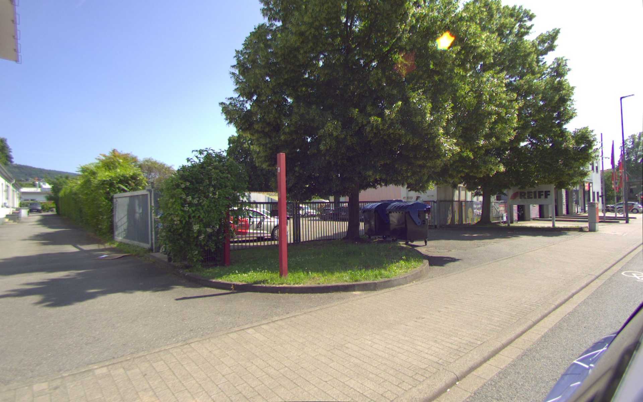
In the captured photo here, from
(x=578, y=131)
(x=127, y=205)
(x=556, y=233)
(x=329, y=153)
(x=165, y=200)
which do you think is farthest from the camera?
(x=578, y=131)

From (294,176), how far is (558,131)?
1447 centimetres

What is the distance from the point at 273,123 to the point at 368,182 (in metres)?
3.75

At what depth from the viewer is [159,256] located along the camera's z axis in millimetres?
8075

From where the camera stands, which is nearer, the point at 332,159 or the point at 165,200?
the point at 165,200

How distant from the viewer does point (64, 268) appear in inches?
278

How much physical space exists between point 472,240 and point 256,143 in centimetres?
840

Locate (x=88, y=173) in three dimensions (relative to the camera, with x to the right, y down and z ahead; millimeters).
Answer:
(-9703, -974, 14086)

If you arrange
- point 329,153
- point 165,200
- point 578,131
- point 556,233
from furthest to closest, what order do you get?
point 578,131 → point 556,233 → point 329,153 → point 165,200

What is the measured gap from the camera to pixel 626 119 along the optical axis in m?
24.8

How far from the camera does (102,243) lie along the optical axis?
38.8 feet

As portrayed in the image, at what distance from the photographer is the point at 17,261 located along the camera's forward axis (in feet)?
25.9

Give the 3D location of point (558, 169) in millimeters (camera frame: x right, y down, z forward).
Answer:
(11343, -1256, 15606)

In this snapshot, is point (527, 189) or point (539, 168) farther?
point (527, 189)

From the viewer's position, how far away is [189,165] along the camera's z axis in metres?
6.60

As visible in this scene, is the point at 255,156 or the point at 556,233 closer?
the point at 255,156

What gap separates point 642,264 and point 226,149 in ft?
33.0

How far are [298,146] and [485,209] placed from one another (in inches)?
518

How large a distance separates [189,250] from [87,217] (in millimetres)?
10325

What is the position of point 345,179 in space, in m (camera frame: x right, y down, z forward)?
(0.74, -0.44, 8.64)

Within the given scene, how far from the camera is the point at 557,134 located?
1654cm

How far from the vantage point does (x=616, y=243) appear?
1173 cm

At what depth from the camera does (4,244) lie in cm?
1184
